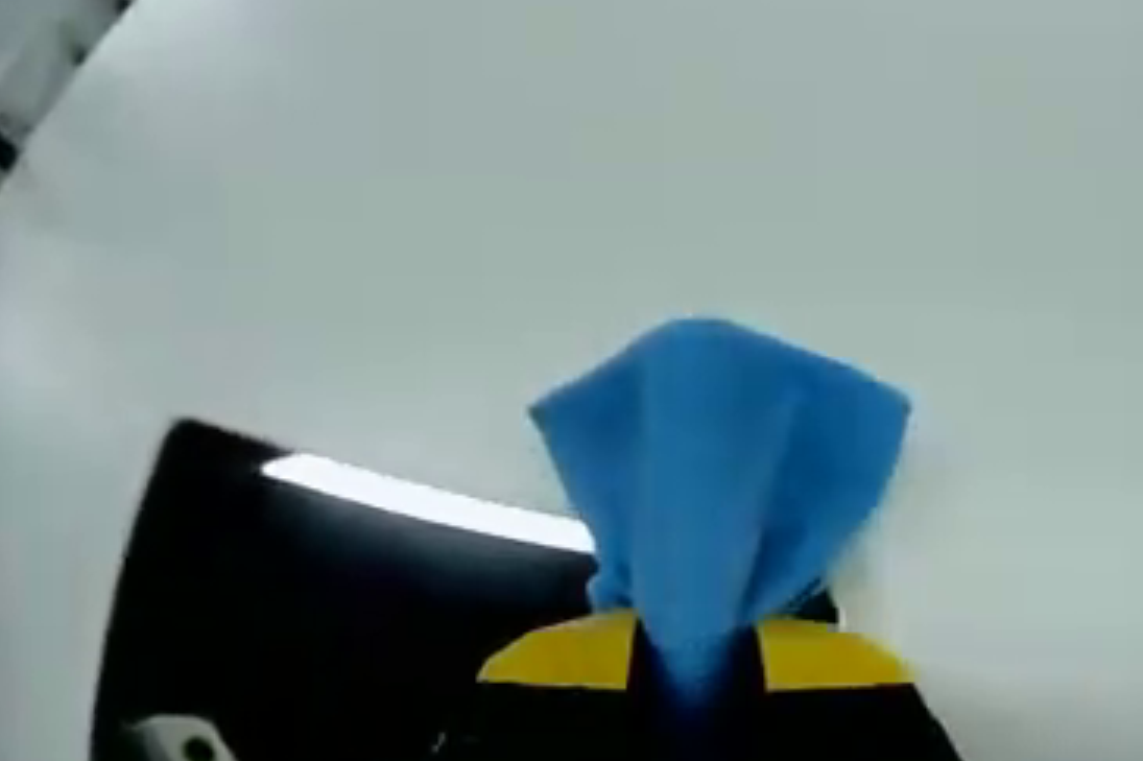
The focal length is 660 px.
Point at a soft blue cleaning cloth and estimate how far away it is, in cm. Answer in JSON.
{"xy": [721, 455], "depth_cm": 10.6}
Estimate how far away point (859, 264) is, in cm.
16.7
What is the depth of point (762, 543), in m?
0.104
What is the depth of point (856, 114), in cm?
19.3
